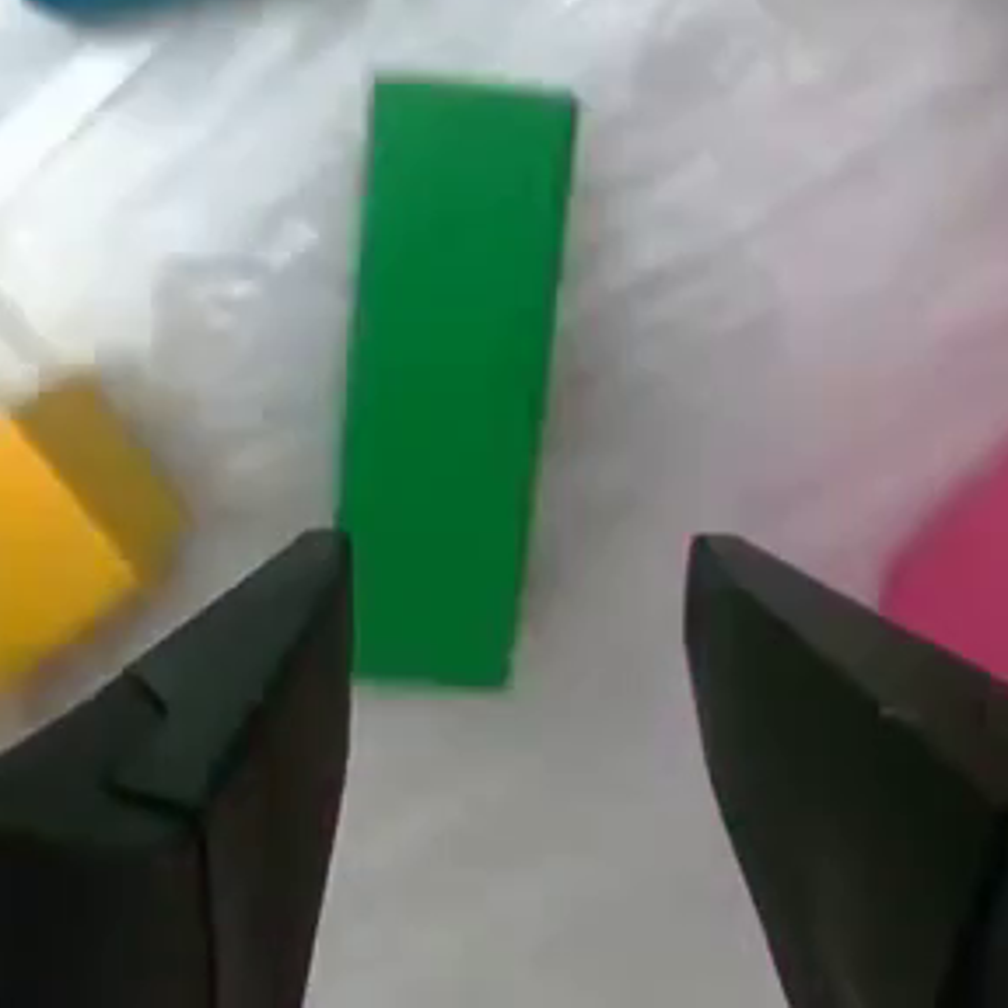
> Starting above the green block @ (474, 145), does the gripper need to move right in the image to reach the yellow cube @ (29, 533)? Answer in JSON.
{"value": "no"}
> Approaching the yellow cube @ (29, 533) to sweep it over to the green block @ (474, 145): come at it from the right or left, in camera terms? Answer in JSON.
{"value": "left"}
